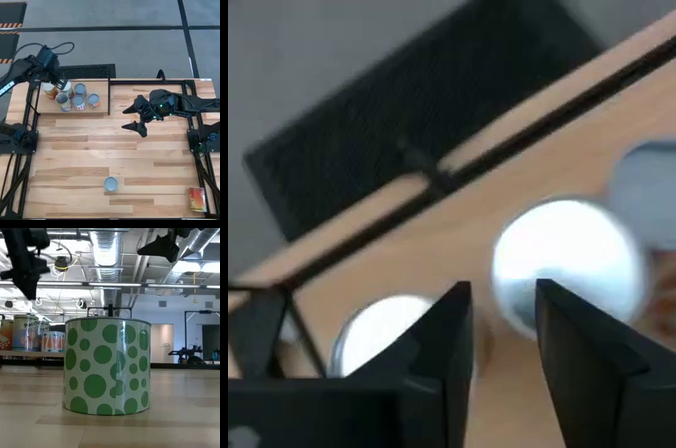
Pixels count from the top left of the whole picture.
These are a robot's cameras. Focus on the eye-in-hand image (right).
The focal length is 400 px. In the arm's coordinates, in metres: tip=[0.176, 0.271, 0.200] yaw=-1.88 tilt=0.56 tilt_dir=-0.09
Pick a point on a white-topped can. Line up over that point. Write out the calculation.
White-topped can: at (569, 260)
Spot straight below the gripper: (511, 302)
Offset right in the picture ≈ 0.027 m
Offset up in the picture ≈ 0.018 m
Picture right, in the arm's axes = (cos(yaw), sin(yaw)) = (cos(-1.88), sin(-1.88)) = (-0.304, -0.953)
Picture up, in the arm's axes = (-sin(yaw), cos(yaw)) = (0.953, -0.304)
Move = offset right × picture right + offset up × picture up = 0.027 × (-0.304, -0.953) + 0.018 × (0.953, -0.304) = (0.009, -0.031) m
Goal = tip + move = (0.176, 0.271) + (0.009, -0.031) = (0.185, 0.240) m
Length of the move = √(0.009² + (-0.031)²) = 0.032 m
Lined up already (within 0.02 m)? 0.032 ≥ 0.02, so no
